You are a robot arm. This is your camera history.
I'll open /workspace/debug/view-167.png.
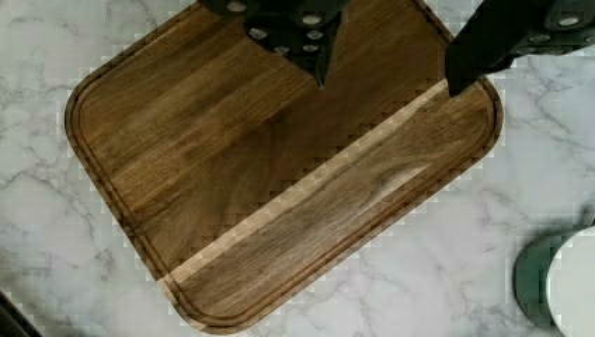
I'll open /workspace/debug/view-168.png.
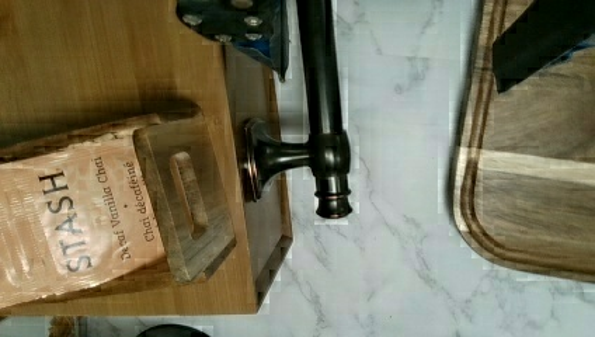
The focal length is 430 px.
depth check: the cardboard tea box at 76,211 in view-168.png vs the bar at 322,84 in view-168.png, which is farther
The bar.
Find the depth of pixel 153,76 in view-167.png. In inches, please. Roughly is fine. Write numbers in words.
Eighteen inches.
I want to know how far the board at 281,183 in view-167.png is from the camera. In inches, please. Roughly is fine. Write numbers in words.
Seventeen inches.
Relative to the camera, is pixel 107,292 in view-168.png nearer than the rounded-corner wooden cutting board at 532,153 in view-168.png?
Yes.
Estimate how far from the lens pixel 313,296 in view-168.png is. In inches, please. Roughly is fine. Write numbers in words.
Fifteen inches.
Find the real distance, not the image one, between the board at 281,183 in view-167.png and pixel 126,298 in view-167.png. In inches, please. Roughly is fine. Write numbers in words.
Eight inches.
